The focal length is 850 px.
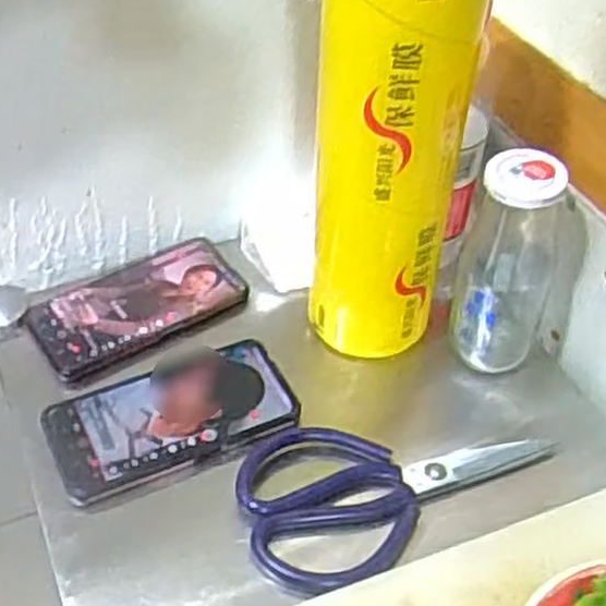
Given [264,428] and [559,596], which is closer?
[559,596]

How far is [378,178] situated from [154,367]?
8.65 inches

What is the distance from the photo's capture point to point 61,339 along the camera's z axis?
2.043 ft

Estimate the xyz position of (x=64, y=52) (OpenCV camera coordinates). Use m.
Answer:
(-0.158, -0.166, 0.564)

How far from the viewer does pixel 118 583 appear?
50.0cm

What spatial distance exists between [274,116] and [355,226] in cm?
15.3

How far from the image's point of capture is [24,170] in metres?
0.606

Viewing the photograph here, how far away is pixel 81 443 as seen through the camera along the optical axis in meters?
0.558

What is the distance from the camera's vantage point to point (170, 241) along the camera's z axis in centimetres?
70.0

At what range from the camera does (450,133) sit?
1.652 feet

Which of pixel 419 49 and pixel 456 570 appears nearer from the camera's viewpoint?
pixel 419 49

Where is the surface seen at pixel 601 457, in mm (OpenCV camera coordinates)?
(203, 105, 591)

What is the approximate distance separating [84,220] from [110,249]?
38mm

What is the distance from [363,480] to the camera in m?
0.549

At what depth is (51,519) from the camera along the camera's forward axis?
527 mm

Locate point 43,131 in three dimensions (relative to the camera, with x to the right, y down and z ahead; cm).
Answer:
(-18.2, -12.0, 59.4)

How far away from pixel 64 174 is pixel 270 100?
16.4cm

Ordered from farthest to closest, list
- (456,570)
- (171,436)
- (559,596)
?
(171,436), (456,570), (559,596)

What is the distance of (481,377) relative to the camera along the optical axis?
0.646 metres

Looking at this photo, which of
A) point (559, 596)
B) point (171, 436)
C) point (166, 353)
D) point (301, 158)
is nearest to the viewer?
point (559, 596)

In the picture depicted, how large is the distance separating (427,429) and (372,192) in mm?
216

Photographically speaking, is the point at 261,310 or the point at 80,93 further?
the point at 261,310

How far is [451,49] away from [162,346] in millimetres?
304
